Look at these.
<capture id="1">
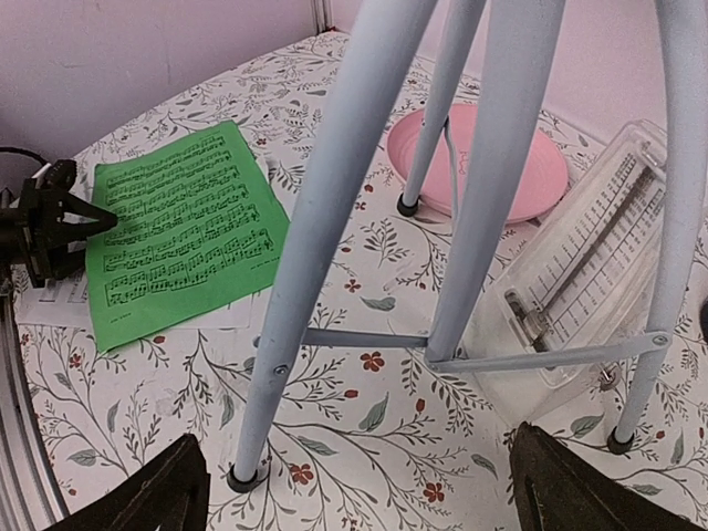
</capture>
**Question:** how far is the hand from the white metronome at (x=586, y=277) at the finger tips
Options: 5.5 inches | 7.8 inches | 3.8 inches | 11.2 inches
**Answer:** 5.5 inches

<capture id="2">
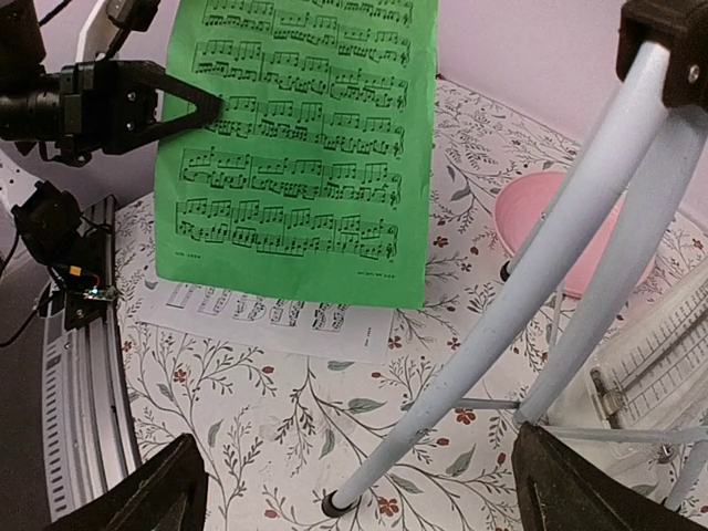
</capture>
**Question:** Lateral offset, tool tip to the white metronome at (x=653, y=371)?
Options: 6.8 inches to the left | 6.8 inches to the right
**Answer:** 6.8 inches to the right

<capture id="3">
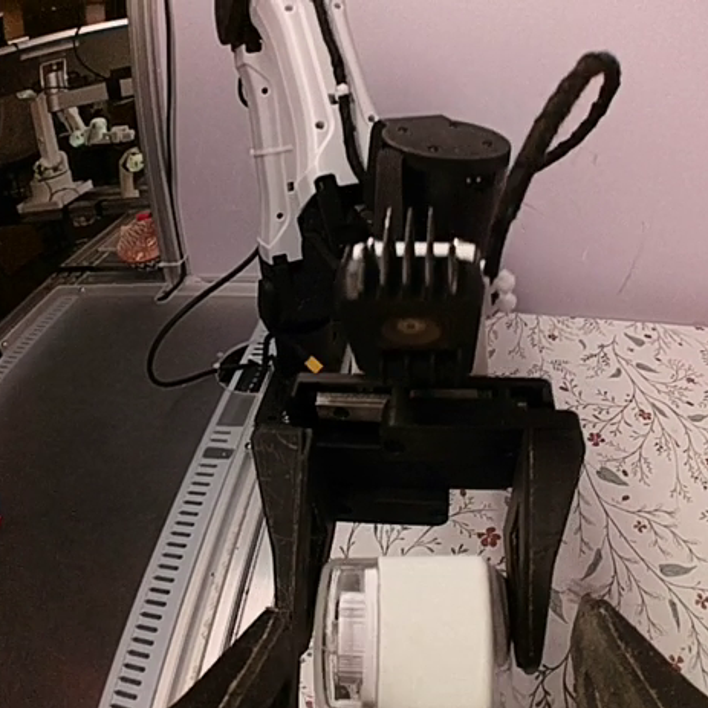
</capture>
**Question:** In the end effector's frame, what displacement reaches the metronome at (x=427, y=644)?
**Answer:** 0.1 inches to the left, 0.4 inches down, 0.1 inches forward

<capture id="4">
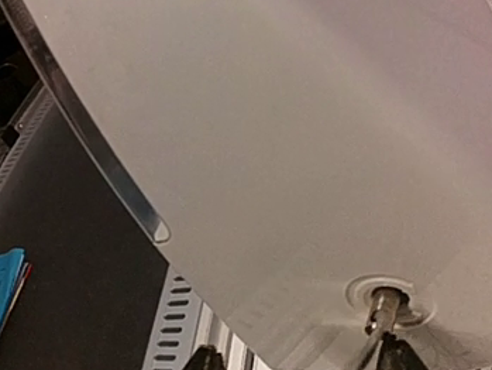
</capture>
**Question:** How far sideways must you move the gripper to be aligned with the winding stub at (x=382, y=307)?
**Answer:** 0.7 inches to the right

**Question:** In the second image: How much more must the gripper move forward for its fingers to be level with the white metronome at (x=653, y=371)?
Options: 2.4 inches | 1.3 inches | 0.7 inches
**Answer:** 2.4 inches

